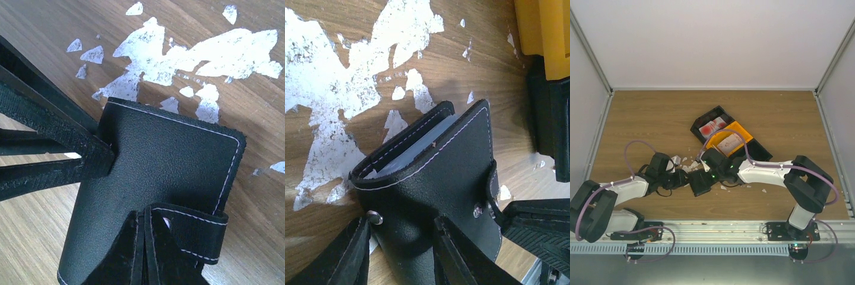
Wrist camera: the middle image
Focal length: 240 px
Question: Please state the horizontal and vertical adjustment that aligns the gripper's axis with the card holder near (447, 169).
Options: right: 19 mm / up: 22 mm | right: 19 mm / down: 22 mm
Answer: right: 19 mm / up: 22 mm

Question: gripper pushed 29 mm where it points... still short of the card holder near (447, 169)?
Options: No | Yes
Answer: No

